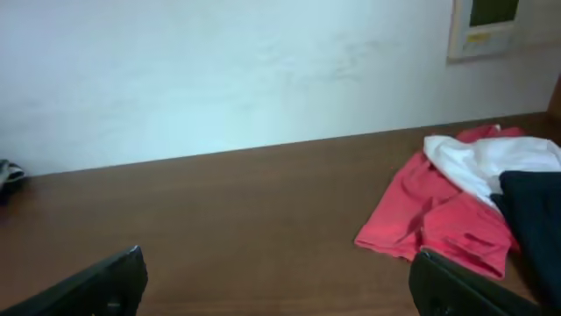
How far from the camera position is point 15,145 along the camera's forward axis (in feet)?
2.16

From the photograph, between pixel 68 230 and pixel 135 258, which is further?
pixel 68 230

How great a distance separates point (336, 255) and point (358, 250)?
29 mm

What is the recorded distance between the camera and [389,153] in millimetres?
551

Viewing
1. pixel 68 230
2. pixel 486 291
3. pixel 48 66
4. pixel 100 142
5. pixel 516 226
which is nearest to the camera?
pixel 486 291

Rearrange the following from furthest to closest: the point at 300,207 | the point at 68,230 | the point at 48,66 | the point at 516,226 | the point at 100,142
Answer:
the point at 100,142, the point at 48,66, the point at 68,230, the point at 300,207, the point at 516,226

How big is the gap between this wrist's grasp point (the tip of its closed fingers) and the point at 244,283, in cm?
26.9

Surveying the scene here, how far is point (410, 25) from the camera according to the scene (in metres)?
0.53

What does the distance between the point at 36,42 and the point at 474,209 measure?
0.81 metres

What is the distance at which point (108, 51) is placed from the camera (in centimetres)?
56.4

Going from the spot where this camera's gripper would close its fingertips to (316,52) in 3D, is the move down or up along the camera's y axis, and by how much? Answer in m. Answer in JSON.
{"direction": "up", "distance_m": 0.242}

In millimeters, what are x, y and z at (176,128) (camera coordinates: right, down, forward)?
(-228, -64, 640)

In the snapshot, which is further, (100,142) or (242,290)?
(100,142)

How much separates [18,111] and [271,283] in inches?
26.74

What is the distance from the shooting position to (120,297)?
8.0 cm

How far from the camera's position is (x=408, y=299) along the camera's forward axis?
0.29 meters

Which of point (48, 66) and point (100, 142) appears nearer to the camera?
point (48, 66)

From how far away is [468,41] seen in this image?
532 mm

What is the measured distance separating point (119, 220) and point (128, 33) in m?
0.36

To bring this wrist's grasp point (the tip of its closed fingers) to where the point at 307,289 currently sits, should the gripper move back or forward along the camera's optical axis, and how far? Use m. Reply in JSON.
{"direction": "forward", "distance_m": 0.222}

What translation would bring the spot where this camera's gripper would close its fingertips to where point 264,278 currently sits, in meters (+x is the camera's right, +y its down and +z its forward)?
(-0.016, 0.110, 0.244)

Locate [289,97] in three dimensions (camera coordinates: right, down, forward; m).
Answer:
(0.025, -0.125, 0.606)

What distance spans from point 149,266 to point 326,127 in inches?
17.11

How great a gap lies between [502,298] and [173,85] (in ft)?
2.04

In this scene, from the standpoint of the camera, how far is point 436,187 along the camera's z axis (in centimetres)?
42.8

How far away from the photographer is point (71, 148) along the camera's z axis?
2.174 ft

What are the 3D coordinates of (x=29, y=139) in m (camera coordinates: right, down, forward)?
(-0.575, -0.041, 0.651)
